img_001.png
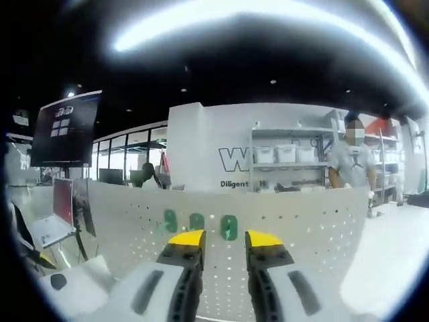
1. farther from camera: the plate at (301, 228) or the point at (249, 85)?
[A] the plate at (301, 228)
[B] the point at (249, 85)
B
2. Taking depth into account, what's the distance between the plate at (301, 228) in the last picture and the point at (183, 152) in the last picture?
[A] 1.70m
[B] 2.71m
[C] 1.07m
B
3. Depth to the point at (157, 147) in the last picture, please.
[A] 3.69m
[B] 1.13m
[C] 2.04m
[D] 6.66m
A
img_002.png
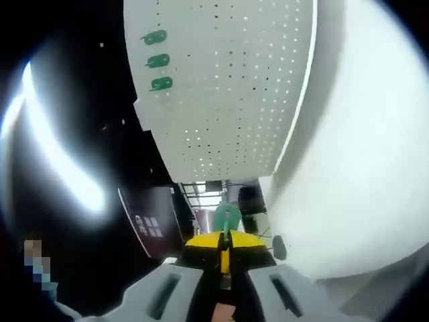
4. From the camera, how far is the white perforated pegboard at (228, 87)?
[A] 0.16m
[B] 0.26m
B
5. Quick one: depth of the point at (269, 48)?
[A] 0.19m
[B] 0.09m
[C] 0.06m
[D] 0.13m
A
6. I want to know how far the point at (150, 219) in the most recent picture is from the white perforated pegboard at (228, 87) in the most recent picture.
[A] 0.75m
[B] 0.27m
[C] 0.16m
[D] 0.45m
A
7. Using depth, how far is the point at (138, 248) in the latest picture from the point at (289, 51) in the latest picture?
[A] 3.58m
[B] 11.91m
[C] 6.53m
A
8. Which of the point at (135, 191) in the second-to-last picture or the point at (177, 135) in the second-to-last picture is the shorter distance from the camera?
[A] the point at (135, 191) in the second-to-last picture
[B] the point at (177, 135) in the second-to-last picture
A
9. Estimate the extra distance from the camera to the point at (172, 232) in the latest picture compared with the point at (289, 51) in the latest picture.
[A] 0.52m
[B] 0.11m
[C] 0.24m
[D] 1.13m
A
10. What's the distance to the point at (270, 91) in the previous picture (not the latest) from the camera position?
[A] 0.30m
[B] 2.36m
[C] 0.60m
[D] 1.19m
B
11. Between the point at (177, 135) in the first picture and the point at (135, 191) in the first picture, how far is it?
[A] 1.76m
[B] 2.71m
B
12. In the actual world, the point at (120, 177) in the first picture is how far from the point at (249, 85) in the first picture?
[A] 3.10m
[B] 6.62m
A
